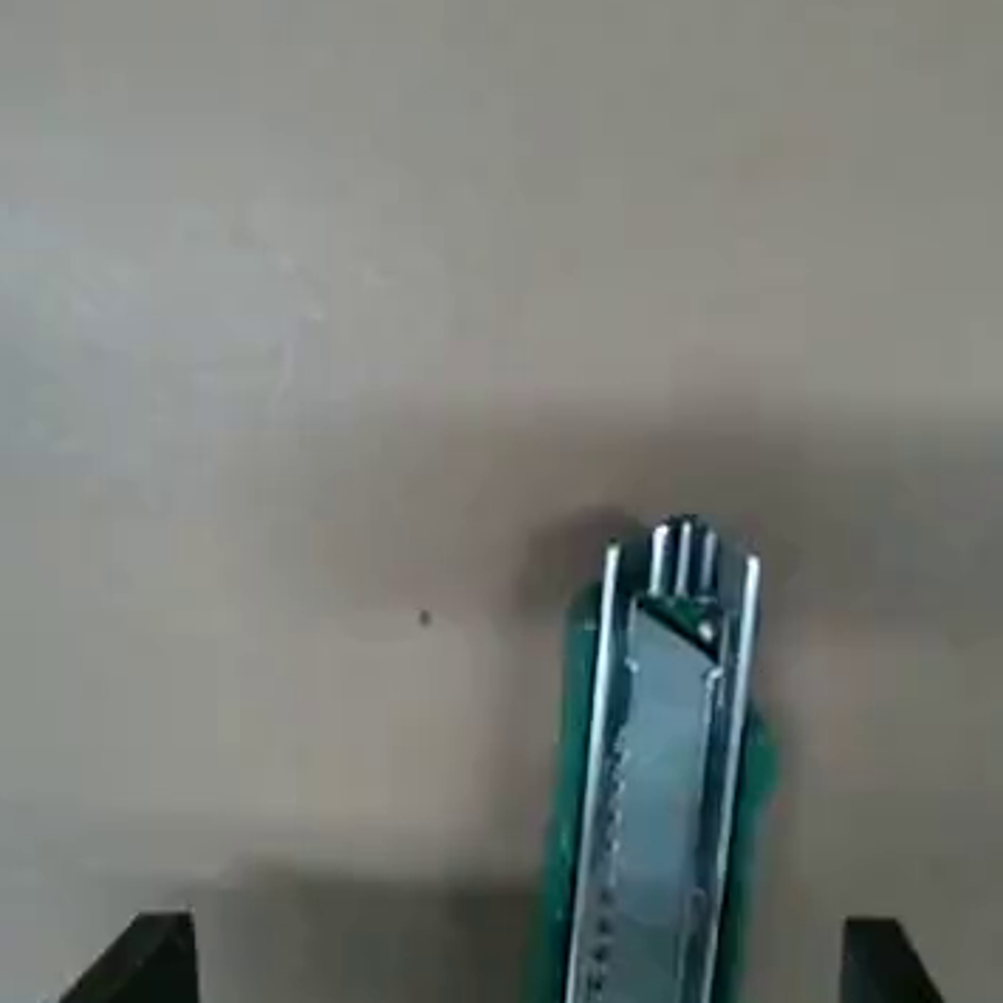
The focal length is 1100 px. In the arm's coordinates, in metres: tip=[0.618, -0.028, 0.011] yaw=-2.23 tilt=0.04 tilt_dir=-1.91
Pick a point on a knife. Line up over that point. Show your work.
Knife: at (651, 908)
Spot straight below the gripper: (526, 936)
Error right in the image ≈ 0.018 m
Error up in the image ≈ 0.006 m
Image right, in the arm's axes = (cos(yaw), sin(yaw)) = (cos(-2.23), sin(-2.23)) = (-0.612, -0.790)
Image up, in the arm's axes = (-sin(yaw), cos(yaw)) = (0.790, -0.612)
Move = error right × image right + error up × image up = 0.018 × (-0.612, -0.790) + 0.006 × (0.790, -0.612) = (-0.006, -0.018) m
Target = tip + move = (0.618, -0.028) + (-0.006, -0.018) = (0.612, -0.046) m
Distance to move = √((-0.006)² + (-0.018)²) = 0.019 m
Lined up to begin with (within 0.02 m)? 0.019 < 0.02, so yes
